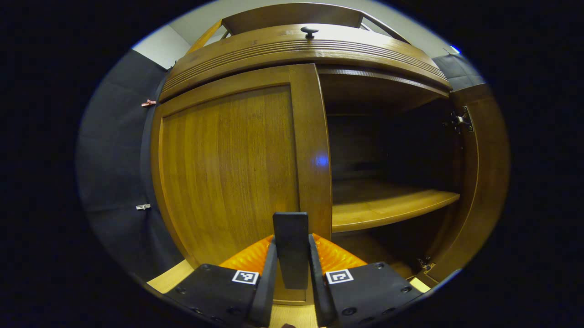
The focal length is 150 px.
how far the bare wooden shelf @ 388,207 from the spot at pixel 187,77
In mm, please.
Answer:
406 millimetres
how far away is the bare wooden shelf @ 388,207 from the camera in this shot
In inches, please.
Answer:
7 inches
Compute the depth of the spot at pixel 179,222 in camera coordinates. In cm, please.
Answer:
17 centimetres
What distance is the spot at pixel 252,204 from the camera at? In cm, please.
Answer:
16 centimetres
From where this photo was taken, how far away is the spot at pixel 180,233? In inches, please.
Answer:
7 inches
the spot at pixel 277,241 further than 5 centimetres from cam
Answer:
Yes
